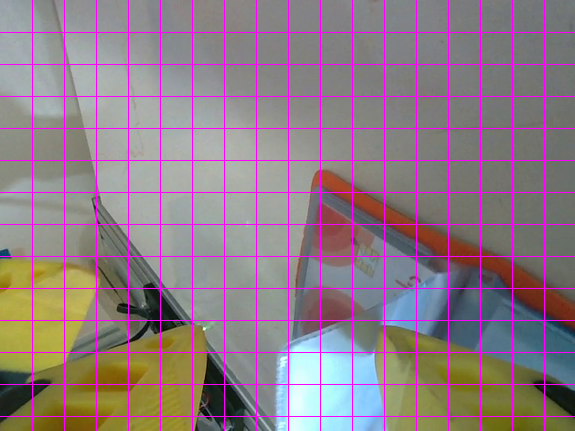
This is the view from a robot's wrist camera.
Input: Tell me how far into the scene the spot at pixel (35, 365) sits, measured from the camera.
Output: 14.9 cm.
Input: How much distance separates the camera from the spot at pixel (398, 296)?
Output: 10.5 cm.
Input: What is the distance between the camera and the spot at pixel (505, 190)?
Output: 9.4 cm.
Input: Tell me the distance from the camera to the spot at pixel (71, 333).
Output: 14.9 cm.
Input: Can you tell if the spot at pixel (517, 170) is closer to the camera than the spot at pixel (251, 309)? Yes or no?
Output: Yes.
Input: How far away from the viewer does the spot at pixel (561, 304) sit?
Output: 8.9 cm.
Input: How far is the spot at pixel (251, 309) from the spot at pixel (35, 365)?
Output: 12.1 cm.
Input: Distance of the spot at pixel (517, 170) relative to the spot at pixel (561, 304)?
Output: 3.6 cm.
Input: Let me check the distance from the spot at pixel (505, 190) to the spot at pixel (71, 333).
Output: 17.0 cm.
